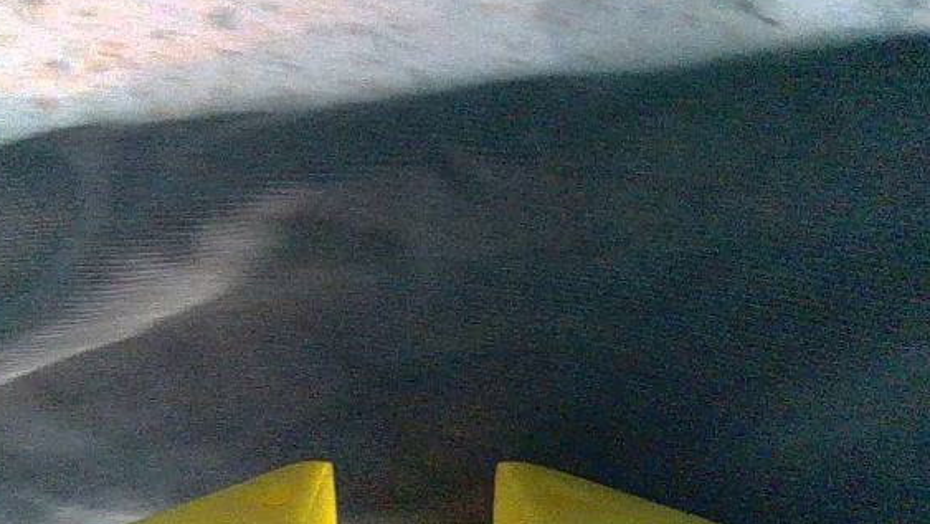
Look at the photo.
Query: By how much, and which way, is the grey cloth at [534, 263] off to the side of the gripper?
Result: 0.017 m right
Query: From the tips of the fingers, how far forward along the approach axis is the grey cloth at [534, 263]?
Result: Approx. 0.012 m
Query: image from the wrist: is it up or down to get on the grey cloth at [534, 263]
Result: Up
